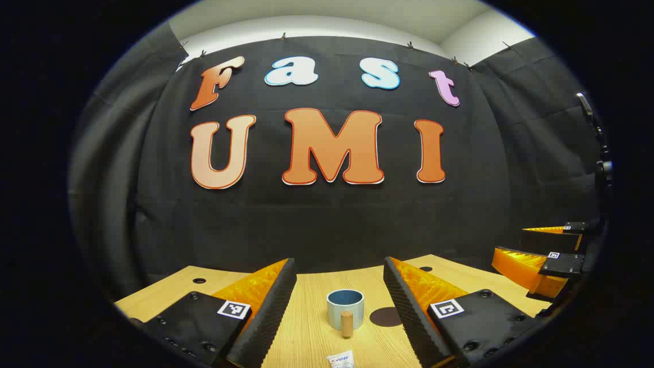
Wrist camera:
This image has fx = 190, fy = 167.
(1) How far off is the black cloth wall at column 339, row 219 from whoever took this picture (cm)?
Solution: Approximately 68.5 centimetres.
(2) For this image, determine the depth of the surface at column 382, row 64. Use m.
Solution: Approximately 0.719 metres.
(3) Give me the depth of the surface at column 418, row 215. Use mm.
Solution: Approximately 690 millimetres.
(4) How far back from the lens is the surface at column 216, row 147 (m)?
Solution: Approximately 0.679 metres.
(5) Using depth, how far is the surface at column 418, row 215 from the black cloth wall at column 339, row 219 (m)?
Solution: Approximately 0.334 metres.
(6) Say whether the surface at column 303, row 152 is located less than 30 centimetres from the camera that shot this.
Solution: No.
